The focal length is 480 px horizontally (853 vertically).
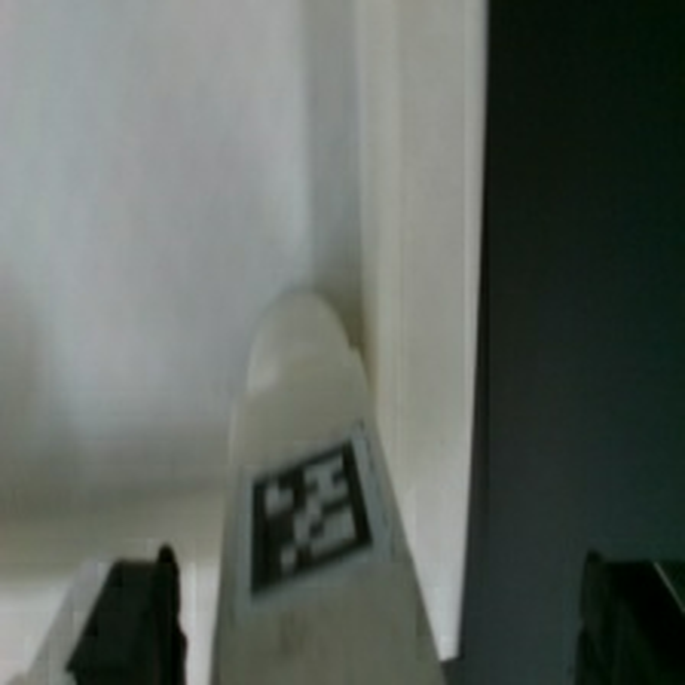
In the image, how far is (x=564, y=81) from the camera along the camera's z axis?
14.7 centimetres

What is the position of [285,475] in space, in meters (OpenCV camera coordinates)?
(-0.012, 0.016, 0.097)

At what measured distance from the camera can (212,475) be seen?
152 millimetres

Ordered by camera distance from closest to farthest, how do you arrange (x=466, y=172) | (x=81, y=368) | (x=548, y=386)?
(x=466, y=172)
(x=81, y=368)
(x=548, y=386)

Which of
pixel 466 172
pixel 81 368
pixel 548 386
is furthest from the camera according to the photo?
pixel 548 386

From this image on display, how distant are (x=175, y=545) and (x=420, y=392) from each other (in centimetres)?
7.2

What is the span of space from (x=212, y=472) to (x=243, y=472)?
5.6 centimetres

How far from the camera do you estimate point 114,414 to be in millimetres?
144

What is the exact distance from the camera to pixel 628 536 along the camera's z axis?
18.4 cm

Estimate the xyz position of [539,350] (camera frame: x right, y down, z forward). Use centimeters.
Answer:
(6.5, 0.2, 16.3)

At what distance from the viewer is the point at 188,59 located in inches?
5.08

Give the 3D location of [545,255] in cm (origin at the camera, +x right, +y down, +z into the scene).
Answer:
(6.4, -1.5, 15.7)

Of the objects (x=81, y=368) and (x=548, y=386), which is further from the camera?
(x=548, y=386)

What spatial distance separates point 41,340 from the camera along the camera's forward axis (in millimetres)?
137

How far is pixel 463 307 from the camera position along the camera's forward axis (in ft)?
0.413

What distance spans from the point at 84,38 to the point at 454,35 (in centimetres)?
9.3

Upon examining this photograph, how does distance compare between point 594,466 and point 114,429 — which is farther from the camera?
point 594,466

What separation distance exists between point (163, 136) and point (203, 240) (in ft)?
0.061

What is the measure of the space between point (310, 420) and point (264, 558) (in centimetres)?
2.4

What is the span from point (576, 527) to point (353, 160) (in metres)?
0.115

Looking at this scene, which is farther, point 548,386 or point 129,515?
point 548,386

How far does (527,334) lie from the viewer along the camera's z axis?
0.162m

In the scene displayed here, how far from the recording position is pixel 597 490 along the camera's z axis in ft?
0.584
